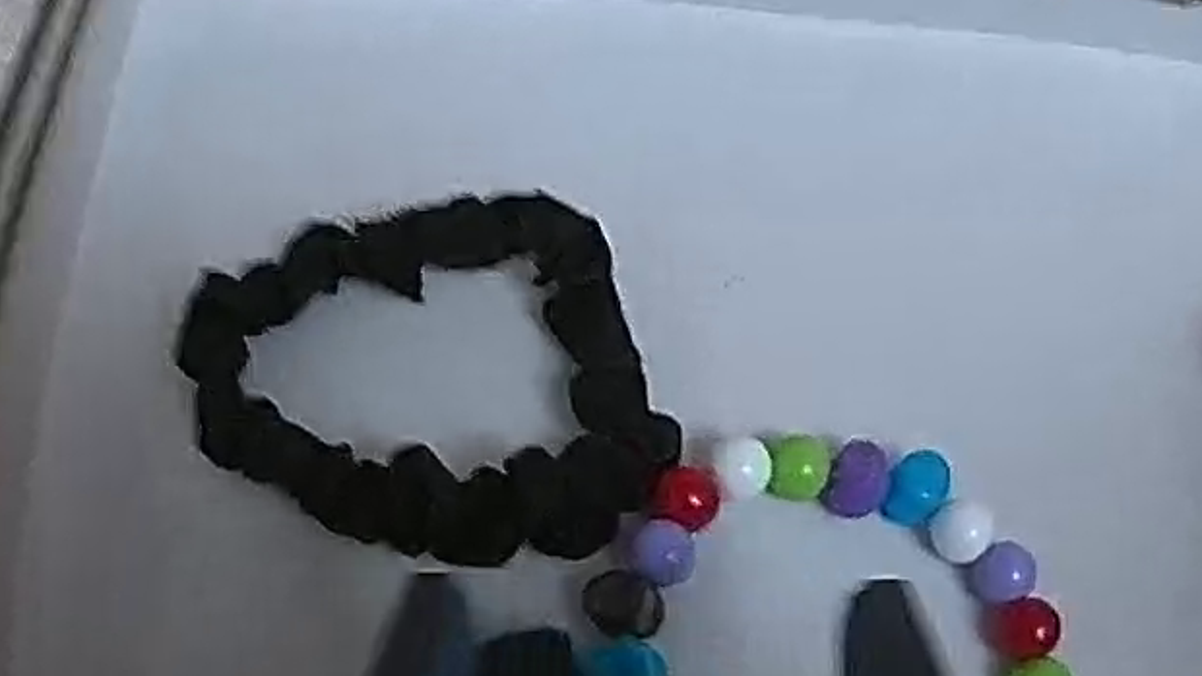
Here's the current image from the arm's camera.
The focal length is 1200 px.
The black scrunchie has a width of 64 mm.
